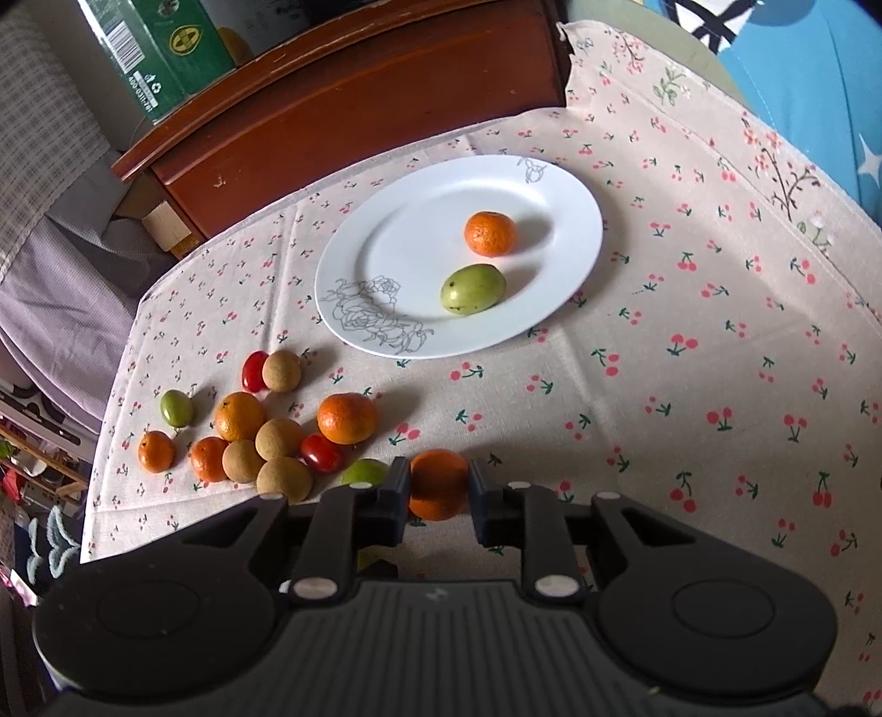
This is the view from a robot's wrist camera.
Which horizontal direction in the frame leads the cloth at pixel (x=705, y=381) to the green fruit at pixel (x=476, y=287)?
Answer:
Left
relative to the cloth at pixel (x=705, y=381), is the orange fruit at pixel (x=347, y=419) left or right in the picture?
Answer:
Left
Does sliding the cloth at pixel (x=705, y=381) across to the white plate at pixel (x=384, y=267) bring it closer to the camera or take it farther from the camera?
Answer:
Farther
